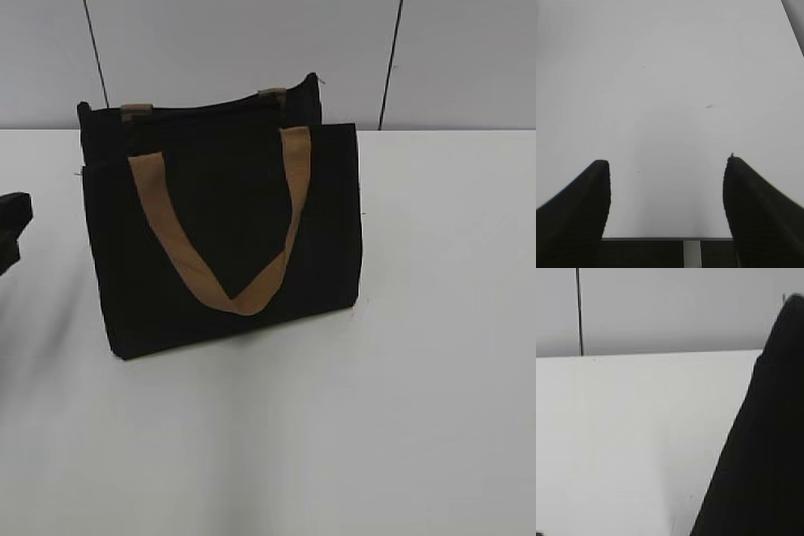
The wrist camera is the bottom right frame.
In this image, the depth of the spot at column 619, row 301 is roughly 49.3 centimeters.
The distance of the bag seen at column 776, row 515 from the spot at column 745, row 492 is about 2.0 centimeters.
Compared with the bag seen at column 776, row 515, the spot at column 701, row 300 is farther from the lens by 29.8 centimeters.
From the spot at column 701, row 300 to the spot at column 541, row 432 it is 21.3 centimeters.
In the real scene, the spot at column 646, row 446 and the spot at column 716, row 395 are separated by 8.5 centimeters, point to point.
